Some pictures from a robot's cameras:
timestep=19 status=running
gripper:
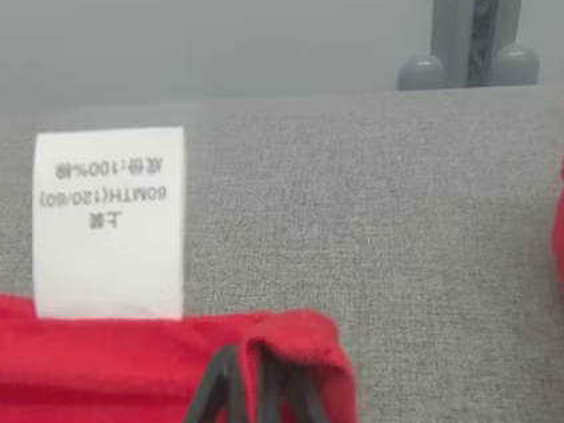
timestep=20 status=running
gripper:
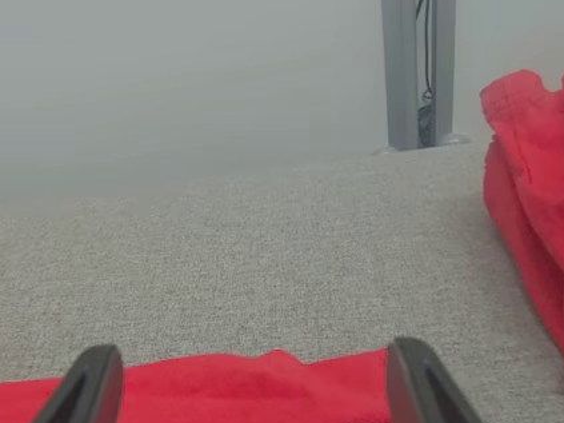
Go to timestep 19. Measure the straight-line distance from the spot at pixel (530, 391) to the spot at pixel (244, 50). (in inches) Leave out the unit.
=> 19
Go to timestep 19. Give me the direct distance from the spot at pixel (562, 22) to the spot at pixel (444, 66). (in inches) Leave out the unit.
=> 4
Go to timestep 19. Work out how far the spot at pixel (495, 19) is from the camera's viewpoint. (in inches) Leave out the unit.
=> 22
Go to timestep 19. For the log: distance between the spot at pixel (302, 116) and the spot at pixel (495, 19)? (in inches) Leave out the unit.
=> 13
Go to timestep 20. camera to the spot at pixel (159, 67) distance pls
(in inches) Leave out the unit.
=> 27
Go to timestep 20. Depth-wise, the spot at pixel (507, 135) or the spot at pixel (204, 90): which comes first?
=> spot at pixel (507, 135)
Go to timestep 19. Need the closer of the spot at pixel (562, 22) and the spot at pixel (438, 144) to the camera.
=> spot at pixel (438, 144)
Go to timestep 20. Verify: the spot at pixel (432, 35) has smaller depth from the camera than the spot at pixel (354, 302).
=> no
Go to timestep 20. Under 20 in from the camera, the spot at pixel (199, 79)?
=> no
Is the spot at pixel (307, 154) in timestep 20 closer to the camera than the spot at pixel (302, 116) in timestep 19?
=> no
